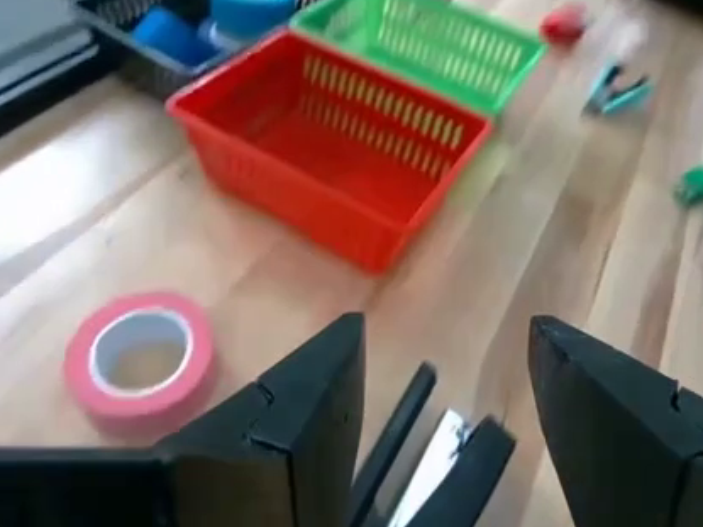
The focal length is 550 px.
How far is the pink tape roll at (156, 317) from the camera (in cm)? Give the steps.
True span ~ 6.3 cm
Edge pixels: (128, 298), (151, 433)
Span in pixels = sqrt((151 - 128)**2 + (433 - 298)**2) = 137 px
Distance = focal length * true span / span in pixels = 550 * 6.3 / 137 = 25.3 cm
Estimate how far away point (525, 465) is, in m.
0.261
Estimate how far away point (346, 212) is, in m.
0.280
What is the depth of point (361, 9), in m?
0.428
